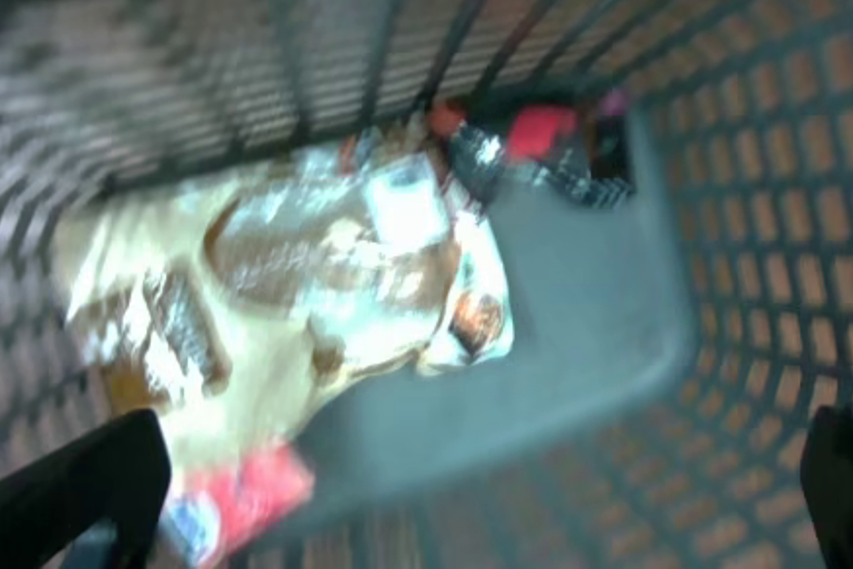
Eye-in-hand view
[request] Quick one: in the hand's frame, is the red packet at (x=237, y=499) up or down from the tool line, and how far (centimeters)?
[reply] Jog 21.3cm down.
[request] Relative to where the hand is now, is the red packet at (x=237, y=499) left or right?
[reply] Should be left.
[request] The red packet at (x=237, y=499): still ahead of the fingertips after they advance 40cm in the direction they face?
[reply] No
